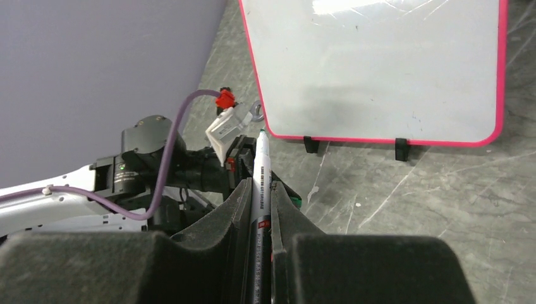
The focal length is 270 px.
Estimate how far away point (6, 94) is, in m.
0.570
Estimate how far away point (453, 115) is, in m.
0.299
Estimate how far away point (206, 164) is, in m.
0.371
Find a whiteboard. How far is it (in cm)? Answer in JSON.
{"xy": [380, 69], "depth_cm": 33.7}
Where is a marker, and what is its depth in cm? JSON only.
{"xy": [259, 266], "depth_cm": 10.1}
